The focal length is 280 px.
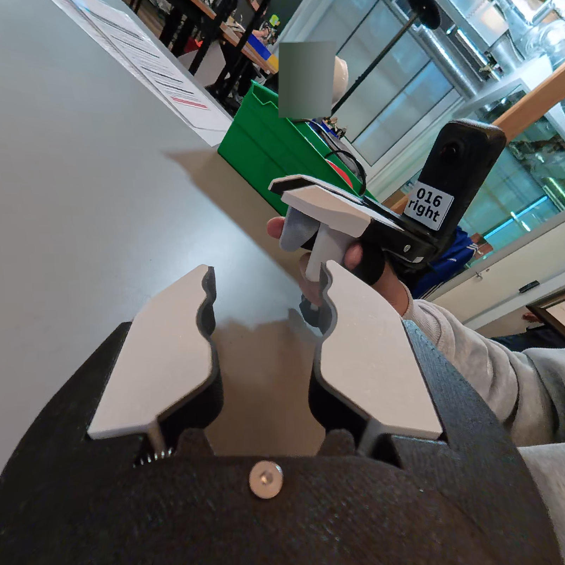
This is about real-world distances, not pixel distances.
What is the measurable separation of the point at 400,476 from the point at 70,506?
58 millimetres

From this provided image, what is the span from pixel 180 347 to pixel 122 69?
17.58 inches

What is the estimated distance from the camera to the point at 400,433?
6.2 cm

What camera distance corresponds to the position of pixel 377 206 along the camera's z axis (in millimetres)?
235

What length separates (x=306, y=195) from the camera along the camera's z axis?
16.8 cm

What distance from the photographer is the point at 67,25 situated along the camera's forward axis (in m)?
0.330

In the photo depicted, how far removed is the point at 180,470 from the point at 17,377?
0.105 meters

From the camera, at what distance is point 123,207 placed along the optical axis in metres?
0.210

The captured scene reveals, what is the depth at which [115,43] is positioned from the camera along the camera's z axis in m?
0.396

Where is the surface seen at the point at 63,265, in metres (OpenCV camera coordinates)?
(-0.119, -0.009, 0.149)

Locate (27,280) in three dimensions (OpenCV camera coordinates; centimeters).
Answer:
(-12.4, -0.1, 13.2)

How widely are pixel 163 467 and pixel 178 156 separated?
1.117 ft

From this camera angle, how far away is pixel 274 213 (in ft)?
1.413

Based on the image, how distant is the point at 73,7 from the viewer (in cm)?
37.5

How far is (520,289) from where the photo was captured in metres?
2.917

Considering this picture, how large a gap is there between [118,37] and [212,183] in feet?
0.991

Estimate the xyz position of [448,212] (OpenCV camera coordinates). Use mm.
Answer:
(133, -57, 237)
